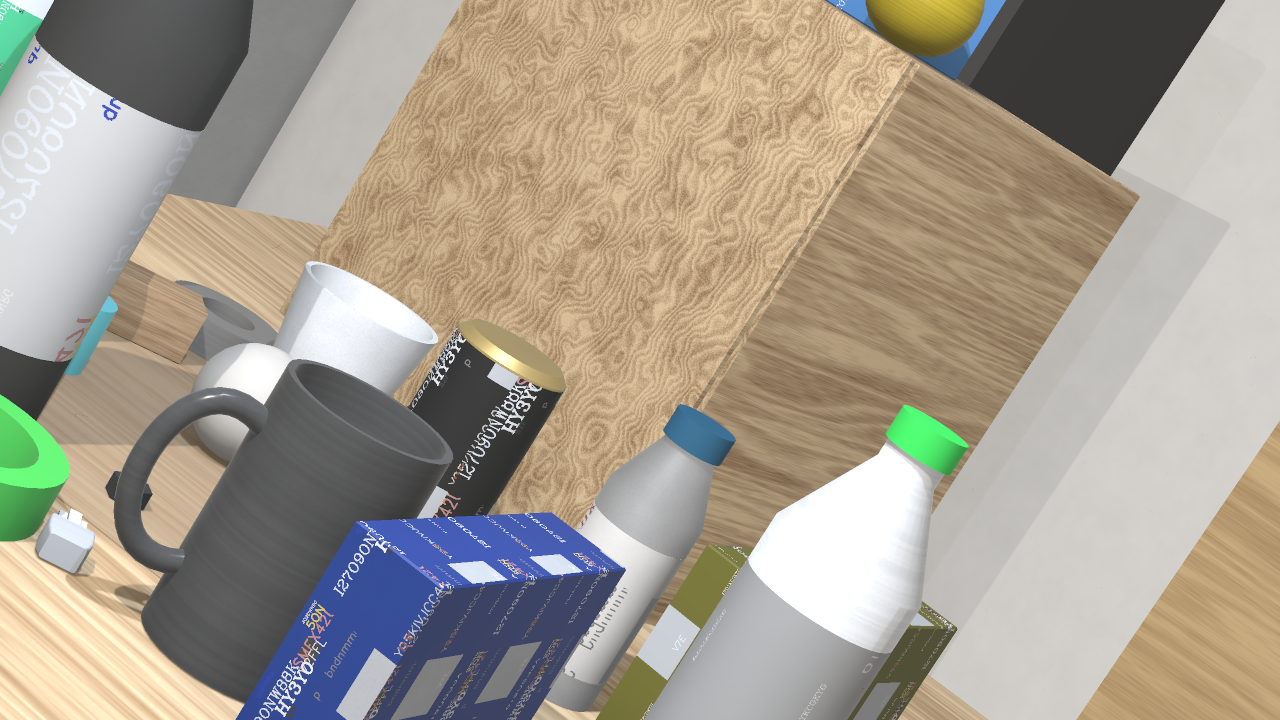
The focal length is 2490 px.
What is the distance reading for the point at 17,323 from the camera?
38.91 inches

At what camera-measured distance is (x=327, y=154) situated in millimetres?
4676

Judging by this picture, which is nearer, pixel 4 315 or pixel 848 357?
pixel 4 315

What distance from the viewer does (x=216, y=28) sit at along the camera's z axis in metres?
0.97

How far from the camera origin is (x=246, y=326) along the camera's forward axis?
1.32 metres

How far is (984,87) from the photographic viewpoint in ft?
7.18

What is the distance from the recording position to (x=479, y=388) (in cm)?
102.9

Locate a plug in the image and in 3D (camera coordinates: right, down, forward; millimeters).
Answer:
(65, 540), at (-214, 67, 927)

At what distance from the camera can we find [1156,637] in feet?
8.45

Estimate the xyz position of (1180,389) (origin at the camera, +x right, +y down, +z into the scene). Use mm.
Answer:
(766, 42, 3529)

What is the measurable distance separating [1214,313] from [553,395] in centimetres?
262.3

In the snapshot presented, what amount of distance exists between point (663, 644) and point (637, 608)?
2.7 centimetres

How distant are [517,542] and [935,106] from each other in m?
0.40

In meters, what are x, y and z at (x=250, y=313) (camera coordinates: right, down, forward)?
(-0.209, -0.025, 1.338)

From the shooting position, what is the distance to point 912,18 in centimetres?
128.3

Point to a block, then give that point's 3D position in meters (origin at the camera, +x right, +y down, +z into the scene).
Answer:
(156, 312), at (-0.240, -0.024, 1.236)

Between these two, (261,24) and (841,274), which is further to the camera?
(261,24)

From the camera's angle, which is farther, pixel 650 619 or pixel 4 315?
pixel 650 619

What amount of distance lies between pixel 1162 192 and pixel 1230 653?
3.965 feet
